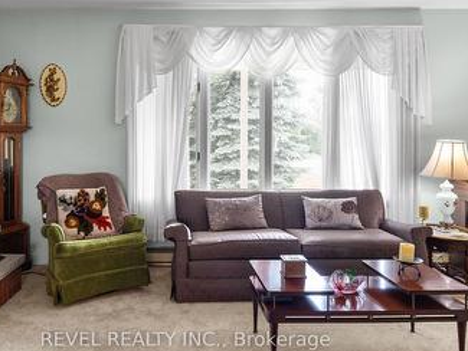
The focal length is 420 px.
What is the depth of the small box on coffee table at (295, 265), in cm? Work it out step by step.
Edge pixels: (280, 260), (307, 260)
Actual size ≈ 16.6 cm
Size in the image = 307 - 280 = 27 px
Depth = focal length × actual size / size in the image = 420 × 16.6 / 27 = 258.2 cm
